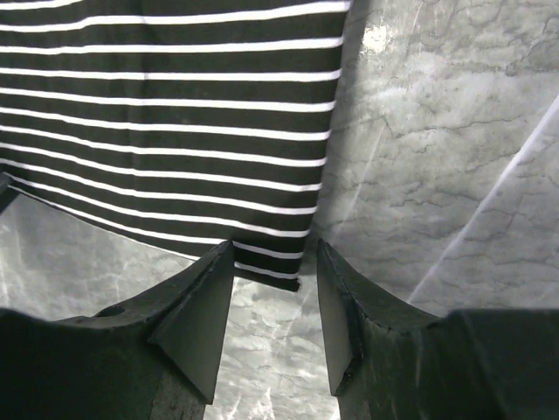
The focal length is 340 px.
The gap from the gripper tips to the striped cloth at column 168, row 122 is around 0.071 m.
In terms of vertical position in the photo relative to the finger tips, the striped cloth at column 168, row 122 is further up.
